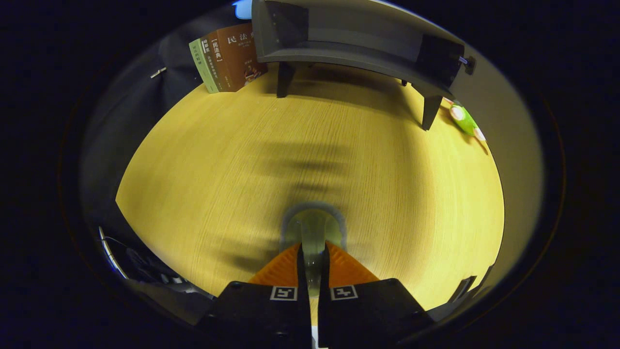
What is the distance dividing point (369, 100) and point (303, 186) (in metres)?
0.224

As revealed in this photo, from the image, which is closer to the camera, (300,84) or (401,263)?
(401,263)

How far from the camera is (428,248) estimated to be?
0.153 m

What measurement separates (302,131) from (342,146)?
0.064 m

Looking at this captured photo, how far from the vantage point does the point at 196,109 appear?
261 mm

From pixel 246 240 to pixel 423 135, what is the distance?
326 mm

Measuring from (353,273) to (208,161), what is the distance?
0.250m

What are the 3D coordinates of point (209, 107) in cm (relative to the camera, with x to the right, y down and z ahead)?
(-22.8, -18.5, 25.7)

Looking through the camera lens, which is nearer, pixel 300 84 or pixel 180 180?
pixel 180 180

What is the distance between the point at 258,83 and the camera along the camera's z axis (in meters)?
0.280

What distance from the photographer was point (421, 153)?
204mm

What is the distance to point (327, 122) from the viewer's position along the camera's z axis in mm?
224

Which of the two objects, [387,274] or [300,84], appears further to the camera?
[300,84]

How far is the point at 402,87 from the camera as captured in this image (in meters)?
0.288

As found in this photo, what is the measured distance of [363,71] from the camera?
0.317m

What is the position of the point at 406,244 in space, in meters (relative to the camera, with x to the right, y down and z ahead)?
(0.115, 0.091, 0.158)

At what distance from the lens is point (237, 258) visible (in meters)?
0.159
